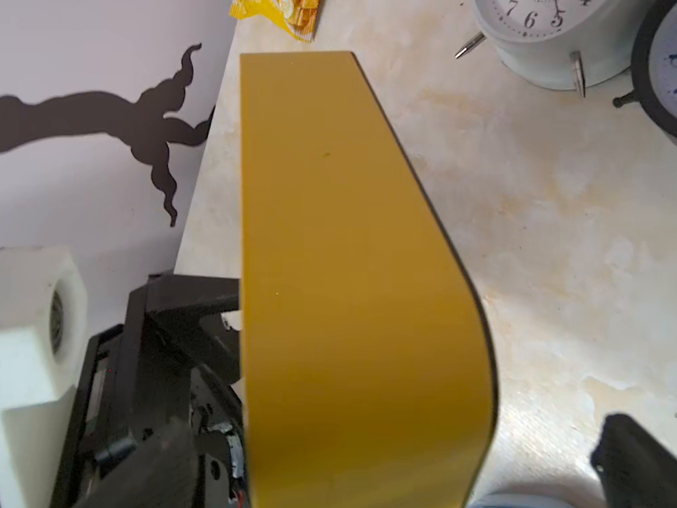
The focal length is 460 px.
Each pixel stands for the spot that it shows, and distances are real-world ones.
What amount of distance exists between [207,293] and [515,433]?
0.206 metres

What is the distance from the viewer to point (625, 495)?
8.8 centimetres

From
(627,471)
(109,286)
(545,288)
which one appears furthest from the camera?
(109,286)

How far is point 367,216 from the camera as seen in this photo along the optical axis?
0.097 meters

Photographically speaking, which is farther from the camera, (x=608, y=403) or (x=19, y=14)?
(x=19, y=14)

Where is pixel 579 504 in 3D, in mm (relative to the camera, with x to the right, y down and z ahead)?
(138, 131, 267)

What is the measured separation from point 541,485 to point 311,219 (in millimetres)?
265

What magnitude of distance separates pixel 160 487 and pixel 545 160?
265 millimetres

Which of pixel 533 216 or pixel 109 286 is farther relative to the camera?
pixel 109 286

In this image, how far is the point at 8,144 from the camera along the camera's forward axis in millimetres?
568

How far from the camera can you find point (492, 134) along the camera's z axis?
30.8 centimetres

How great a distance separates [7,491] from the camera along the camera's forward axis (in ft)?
0.515

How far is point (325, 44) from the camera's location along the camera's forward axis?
45.1 centimetres

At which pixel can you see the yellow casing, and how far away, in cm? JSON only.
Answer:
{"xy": [361, 288], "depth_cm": 8.4}

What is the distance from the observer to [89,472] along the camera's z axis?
181mm

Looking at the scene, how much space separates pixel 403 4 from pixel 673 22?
0.230 metres

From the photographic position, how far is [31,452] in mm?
159

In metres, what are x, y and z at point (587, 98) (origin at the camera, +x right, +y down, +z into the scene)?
(0.154, -0.089, 0.257)
